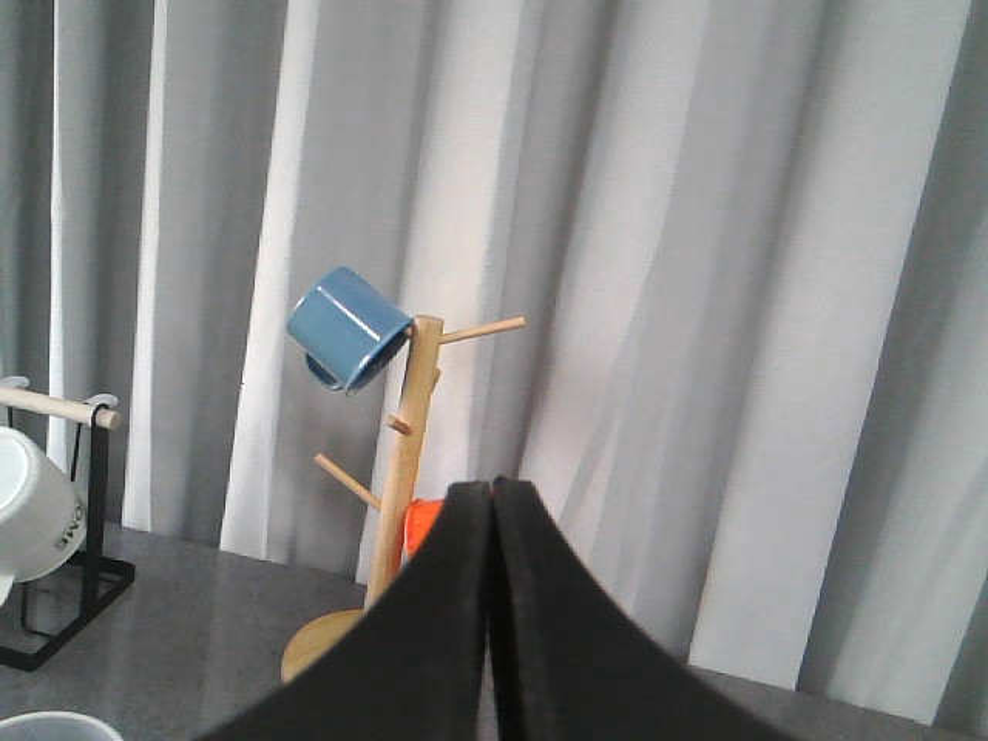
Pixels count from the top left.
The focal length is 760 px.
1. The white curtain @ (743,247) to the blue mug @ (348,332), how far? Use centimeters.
Straight-line distance, the white curtain @ (743,247) to the blue mug @ (348,332): 32.6 cm.
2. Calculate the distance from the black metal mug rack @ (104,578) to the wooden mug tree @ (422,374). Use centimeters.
The actual distance between the black metal mug rack @ (104,578) and the wooden mug tree @ (422,374) is close to 34.3 cm.
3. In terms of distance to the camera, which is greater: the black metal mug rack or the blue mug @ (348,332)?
In terms of distance to the camera, between the black metal mug rack and the blue mug @ (348,332) the larger belongs to the black metal mug rack.
